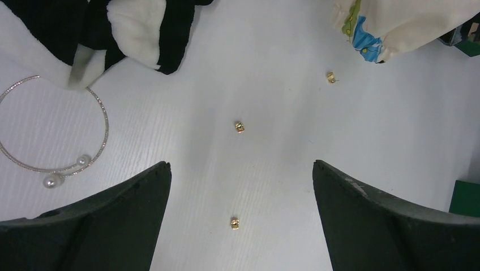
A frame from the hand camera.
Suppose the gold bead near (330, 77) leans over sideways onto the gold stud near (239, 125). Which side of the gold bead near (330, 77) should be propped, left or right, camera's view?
Left.
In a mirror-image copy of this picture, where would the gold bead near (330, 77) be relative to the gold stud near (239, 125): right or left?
Left.
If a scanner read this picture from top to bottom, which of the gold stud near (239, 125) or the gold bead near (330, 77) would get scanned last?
The gold stud.
